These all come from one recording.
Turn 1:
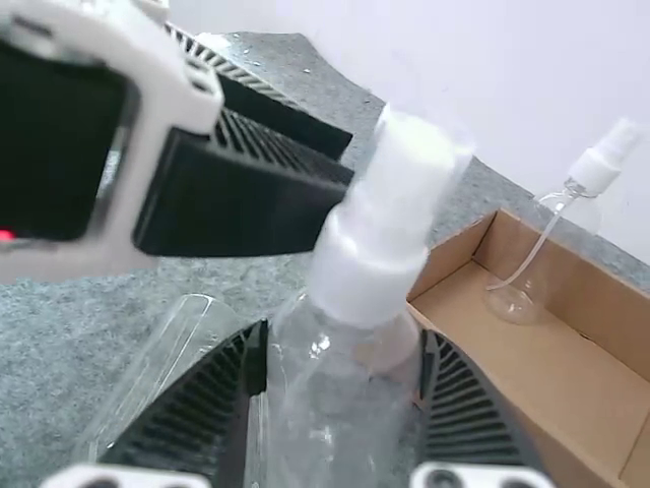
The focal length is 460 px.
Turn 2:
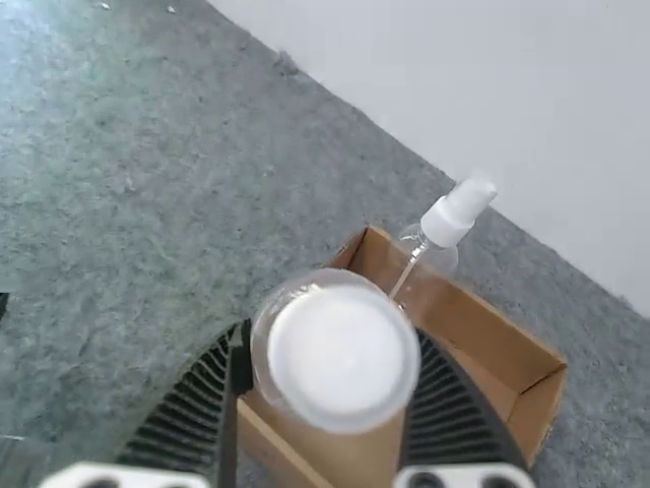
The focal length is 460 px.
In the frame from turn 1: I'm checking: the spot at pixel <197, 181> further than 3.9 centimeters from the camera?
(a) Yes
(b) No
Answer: a
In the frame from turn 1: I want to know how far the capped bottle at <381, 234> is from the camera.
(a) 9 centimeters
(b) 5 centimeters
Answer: a
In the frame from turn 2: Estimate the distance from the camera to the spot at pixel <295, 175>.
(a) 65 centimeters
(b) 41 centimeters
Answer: b
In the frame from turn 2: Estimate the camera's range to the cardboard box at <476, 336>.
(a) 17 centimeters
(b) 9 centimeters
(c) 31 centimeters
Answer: c
